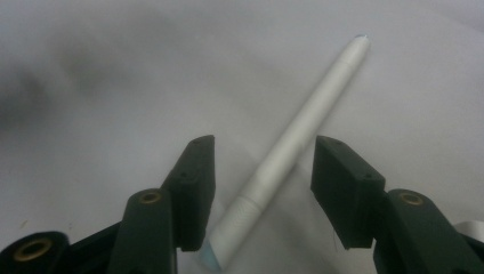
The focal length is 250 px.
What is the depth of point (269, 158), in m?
0.114
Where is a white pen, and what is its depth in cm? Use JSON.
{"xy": [231, 231], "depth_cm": 9.6}
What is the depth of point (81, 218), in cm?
11.2
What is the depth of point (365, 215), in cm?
6.8
